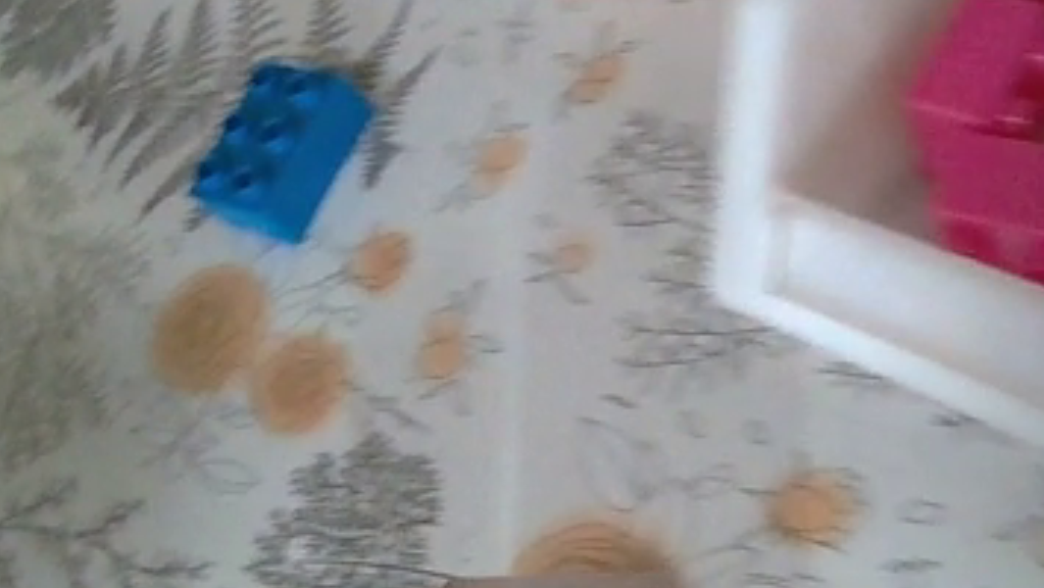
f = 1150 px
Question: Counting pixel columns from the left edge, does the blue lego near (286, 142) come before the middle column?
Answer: yes

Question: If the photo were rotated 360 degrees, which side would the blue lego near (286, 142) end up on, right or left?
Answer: left

